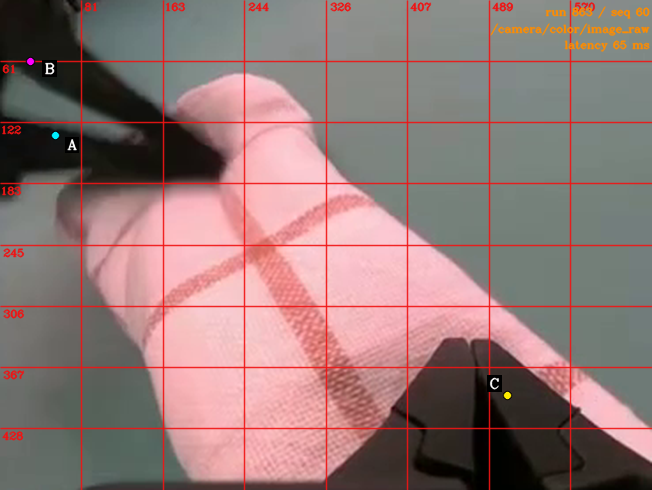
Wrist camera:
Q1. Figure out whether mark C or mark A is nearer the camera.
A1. mark C

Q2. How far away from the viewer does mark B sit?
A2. 8 in

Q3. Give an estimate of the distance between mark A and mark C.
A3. 7 in

